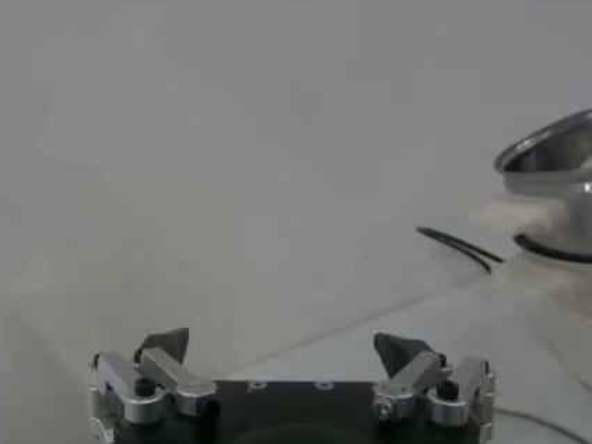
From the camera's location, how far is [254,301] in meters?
0.726

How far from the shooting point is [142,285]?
0.706 metres

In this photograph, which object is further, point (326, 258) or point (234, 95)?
point (326, 258)

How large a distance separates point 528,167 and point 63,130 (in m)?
0.608

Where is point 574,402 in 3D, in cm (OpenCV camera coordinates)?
(25.7, 16.7, 44.3)

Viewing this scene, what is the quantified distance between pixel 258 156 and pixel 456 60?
316mm

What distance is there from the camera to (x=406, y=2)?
0.660 m

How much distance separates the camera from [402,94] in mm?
684

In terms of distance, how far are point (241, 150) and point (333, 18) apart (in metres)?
0.225

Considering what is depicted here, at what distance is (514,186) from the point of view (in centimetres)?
42.3

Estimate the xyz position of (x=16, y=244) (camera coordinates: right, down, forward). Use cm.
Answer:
(-43.5, 3.5, 67.8)

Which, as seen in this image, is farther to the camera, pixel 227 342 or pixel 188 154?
pixel 227 342

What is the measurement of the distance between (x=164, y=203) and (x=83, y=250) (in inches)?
5.85

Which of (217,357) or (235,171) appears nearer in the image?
(235,171)

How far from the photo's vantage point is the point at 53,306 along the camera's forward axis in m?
0.701

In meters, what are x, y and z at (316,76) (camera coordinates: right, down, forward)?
(0.029, -0.209, 0.668)

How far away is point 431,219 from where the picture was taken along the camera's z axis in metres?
0.724

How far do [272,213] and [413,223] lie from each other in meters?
0.218

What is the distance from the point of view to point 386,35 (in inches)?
26.23

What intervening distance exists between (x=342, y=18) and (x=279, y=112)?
15.6 cm

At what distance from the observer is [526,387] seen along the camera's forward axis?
0.486 metres
